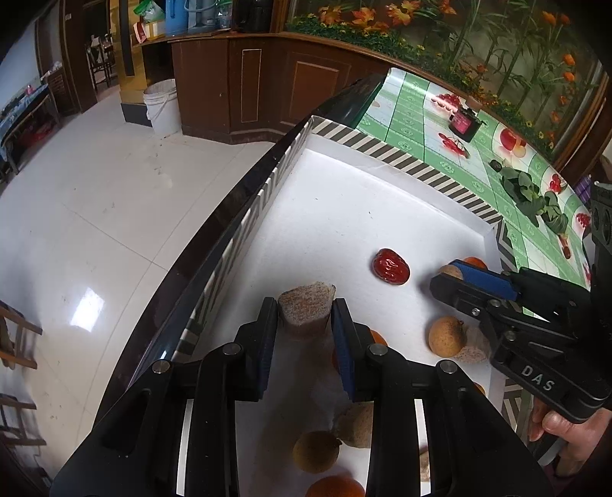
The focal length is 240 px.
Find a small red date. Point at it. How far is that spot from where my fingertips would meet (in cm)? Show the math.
Where the fingertips would meet: at (302, 311), depth ≈ 13.1 cm
Small red date: at (389, 266), depth ≈ 14.6 cm
Forward = object depth − fingertip depth = 14.6 − 13.1 = 1.5 cm
Right of the fingertips ≈ 5.7 cm
Down from the fingertips ≈ -2.4 cm
Straight-line distance = √(forward² + right² + down²) = √(1.5² + 5.7² + (-2.4)²) = 6.4 cm
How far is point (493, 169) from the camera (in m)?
0.33
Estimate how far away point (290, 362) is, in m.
0.12
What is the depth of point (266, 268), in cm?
14.4
